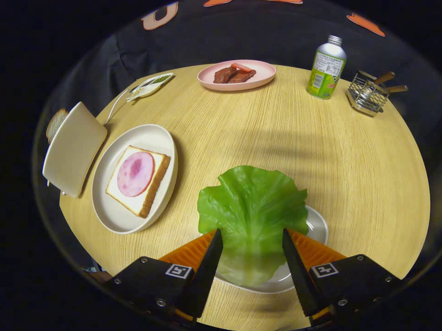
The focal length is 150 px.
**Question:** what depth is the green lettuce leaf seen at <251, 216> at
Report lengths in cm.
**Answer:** Depth: 13.4 centimeters.

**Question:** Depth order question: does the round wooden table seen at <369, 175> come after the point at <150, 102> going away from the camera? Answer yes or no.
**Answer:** No

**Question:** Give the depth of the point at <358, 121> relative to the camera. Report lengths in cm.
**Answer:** It's about 20.3 centimeters away.

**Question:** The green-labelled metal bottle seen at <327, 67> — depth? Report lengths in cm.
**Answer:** Its depth is about 16.9 centimeters.

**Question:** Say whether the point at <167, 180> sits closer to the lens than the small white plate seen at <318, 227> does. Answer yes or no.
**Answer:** No

